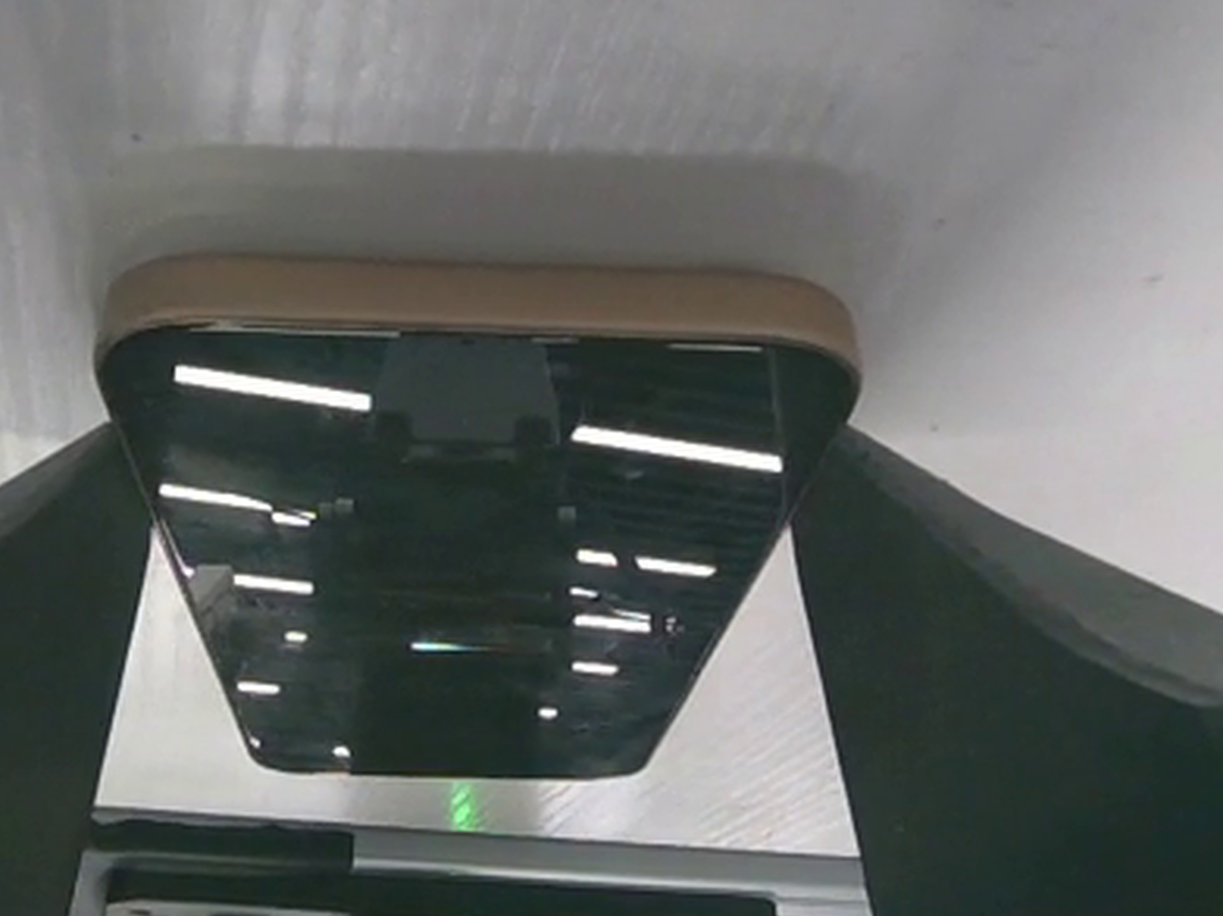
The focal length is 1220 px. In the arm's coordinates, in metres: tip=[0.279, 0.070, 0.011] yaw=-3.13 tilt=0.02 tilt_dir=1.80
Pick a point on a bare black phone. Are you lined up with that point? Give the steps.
Bare black phone: at (461, 536)
Where the gripper would land: (467, 441)
Error right in the picture ≈ -0.001 m
Error up in the picture ≈ -0.007 m
Picture right, in the arm's axes = (cos(yaw), sin(yaw)) = (cos(-3.13), sin(-3.13)) = (-1.000, -0.012)
Picture up, in the arm's axes = (-sin(yaw), cos(yaw)) = (0.012, -1.000)
Move = error right × picture right + error up × picture up = -0.001 × (-1.000, -0.012) + (-0.007) × (0.012, -1.000) = (0.001, 0.007) m
New position = tip + move = (0.279, 0.070) + (0.001, 0.007) = (0.280, 0.077) m
Distance to move = √(0.001² + 0.007²) = 0.007 m
Lined up (within 0.02 m)? 0.007 < 0.02, so yes
